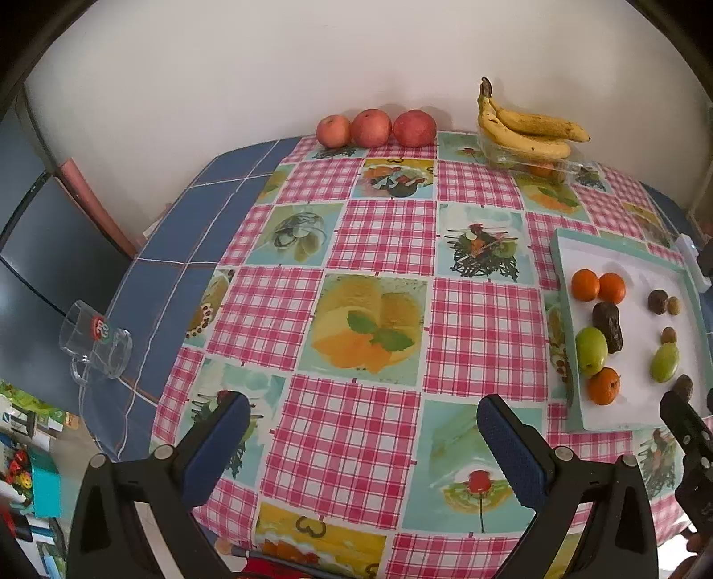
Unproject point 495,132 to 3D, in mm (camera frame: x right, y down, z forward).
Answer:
(197, -265, 301)

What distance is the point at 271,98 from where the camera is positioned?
0.446 m

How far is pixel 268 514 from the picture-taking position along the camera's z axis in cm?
18.4

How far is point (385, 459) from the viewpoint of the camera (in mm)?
202

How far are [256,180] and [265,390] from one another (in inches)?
15.75

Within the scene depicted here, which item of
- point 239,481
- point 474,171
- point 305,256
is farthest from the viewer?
point 474,171

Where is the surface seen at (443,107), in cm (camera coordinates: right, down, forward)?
(16.0, -40.2, 40.6)

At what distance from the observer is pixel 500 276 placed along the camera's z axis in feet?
0.884

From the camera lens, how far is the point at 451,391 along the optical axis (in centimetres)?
22.4

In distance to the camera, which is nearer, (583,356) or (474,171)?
(583,356)

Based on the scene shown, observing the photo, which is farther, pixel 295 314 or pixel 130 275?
pixel 130 275

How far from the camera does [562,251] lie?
266mm

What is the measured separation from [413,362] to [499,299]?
0.370ft

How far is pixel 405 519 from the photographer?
17.0cm

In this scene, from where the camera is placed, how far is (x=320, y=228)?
347 mm

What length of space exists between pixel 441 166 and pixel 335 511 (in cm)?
46.4

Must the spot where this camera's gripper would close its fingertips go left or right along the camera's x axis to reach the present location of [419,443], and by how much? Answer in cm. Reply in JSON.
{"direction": "right", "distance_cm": 4.8}

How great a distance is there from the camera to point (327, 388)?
24.3 cm

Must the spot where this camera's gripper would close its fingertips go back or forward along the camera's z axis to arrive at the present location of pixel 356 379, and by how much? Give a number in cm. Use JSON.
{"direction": "forward", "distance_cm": 11.2}

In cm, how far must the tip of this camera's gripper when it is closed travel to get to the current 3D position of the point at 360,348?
12.7

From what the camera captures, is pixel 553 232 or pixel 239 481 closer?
pixel 239 481

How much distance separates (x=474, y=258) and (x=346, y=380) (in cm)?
19.2

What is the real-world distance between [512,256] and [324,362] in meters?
0.241

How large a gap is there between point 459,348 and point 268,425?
7.53 inches

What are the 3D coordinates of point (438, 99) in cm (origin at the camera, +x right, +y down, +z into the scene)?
(14.9, -41.3, 39.4)

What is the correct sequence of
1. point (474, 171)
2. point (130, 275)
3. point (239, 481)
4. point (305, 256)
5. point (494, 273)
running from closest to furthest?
point (239, 481) < point (494, 273) < point (305, 256) < point (474, 171) < point (130, 275)

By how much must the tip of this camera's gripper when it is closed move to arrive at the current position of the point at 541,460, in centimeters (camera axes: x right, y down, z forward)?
(5.2, 0.8, -7.3)
